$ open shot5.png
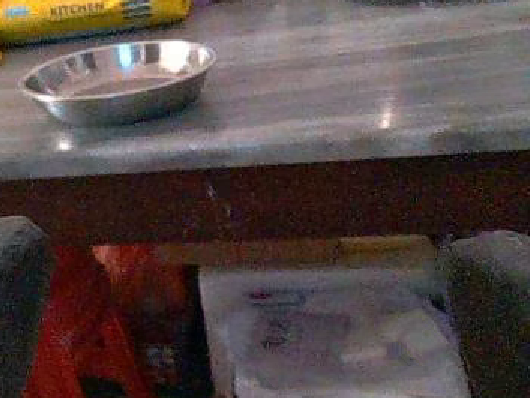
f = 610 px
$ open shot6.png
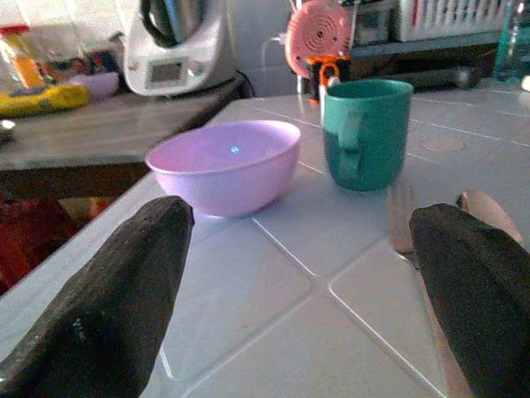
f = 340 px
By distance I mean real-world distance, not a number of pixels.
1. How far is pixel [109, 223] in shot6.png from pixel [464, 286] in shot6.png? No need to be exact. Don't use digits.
Thirteen inches.
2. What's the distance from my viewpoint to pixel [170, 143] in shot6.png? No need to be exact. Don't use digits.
Thirteen inches.
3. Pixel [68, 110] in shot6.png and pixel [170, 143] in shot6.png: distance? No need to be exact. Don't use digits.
Thirty-one inches.
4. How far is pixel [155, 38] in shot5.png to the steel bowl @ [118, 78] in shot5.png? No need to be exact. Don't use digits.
Seven inches.
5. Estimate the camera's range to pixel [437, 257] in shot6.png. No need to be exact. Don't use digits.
Three inches.
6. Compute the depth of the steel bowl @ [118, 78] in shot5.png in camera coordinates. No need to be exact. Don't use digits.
Twenty inches.
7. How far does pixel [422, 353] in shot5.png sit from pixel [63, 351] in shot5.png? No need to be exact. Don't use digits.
Nineteen inches.
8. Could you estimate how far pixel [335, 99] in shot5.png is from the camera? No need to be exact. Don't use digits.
Eighteen inches.
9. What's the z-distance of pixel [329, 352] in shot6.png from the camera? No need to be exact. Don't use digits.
Seven inches.
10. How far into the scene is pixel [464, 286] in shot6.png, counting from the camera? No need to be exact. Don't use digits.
Three inches.
